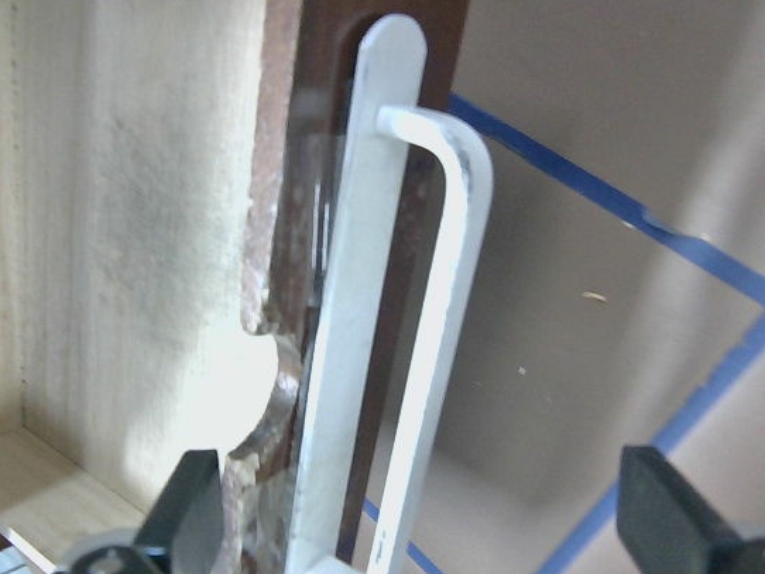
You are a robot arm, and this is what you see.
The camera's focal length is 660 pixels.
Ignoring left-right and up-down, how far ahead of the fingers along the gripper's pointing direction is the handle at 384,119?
around 1.9 cm
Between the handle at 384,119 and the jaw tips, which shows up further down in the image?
the jaw tips
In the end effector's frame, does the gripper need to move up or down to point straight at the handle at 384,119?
up
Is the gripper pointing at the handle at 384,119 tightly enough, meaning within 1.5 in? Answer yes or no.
no
